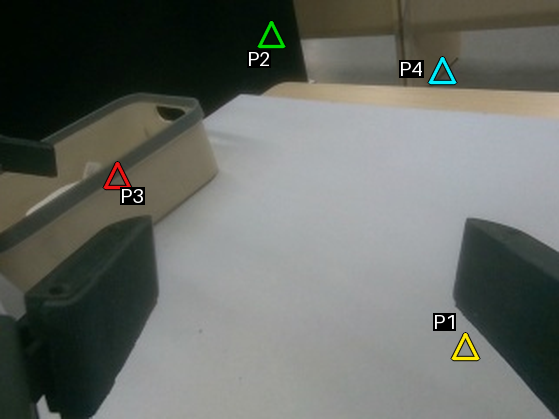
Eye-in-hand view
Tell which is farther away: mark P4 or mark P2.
mark P4
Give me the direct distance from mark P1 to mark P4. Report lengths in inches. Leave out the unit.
81.5
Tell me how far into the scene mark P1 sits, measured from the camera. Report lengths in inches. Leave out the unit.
9.0
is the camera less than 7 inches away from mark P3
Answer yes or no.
no
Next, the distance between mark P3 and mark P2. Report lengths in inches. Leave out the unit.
44.7
